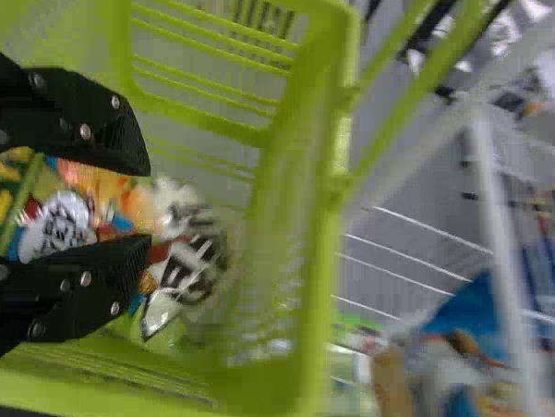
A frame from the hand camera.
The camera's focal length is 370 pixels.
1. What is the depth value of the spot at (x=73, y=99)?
Approximately 12.4 cm.
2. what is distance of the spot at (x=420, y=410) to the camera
Approximately 36.2 cm.
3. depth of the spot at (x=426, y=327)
Approximately 41.0 cm.
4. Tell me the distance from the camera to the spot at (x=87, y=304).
Approximately 12.6 cm.
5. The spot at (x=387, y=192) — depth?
Approximately 41.1 cm.
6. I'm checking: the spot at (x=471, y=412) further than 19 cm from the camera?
Yes.
